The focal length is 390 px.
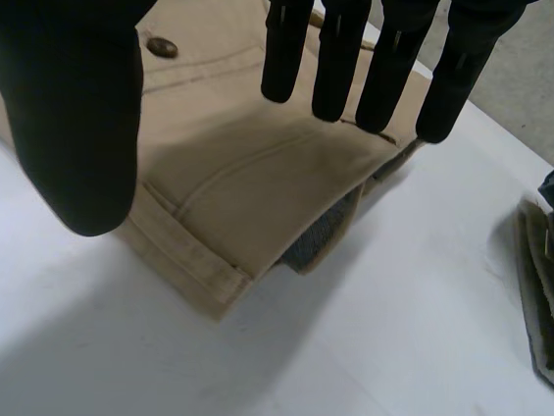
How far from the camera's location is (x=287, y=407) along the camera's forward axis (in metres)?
0.145

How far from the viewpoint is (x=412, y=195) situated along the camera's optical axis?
0.290m

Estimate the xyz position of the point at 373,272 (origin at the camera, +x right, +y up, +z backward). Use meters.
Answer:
(0.054, -0.036, -0.215)

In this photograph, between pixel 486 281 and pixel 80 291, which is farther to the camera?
pixel 486 281

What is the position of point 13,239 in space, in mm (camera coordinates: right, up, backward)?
(-96, -12, -140)

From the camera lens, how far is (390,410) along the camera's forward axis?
0.536 feet

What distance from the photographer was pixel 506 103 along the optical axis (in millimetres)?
559

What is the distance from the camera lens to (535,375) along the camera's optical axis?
21.9 centimetres

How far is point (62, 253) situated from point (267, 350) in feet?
0.287

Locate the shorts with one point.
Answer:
(254, 181)

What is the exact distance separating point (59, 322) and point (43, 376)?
18mm

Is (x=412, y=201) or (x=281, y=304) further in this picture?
(x=412, y=201)

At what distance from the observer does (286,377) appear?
0.152 m

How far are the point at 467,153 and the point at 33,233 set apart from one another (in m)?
0.400

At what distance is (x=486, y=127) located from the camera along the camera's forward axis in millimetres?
529

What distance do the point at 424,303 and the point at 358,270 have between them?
44mm

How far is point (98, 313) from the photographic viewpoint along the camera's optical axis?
13.7cm

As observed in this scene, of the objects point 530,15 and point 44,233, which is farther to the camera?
point 530,15
